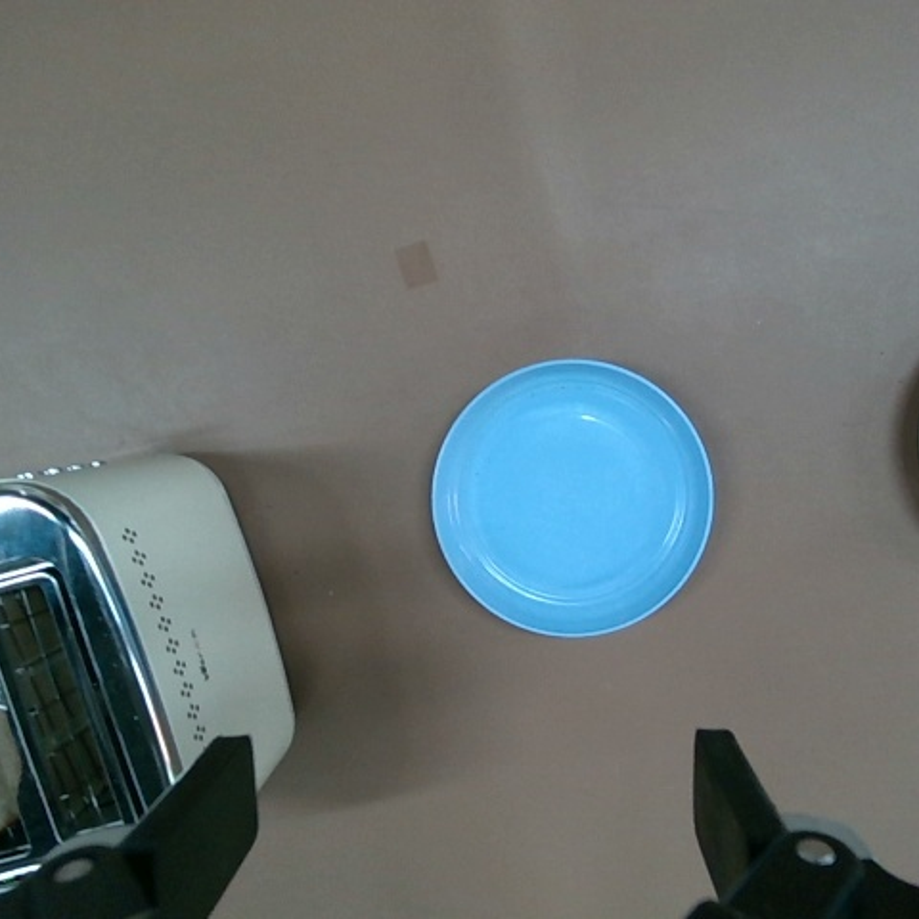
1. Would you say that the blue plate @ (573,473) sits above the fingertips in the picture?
yes
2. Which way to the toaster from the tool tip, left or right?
left
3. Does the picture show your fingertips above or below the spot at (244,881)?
above
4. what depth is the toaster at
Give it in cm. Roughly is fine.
38
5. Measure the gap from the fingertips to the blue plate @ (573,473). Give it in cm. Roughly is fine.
38
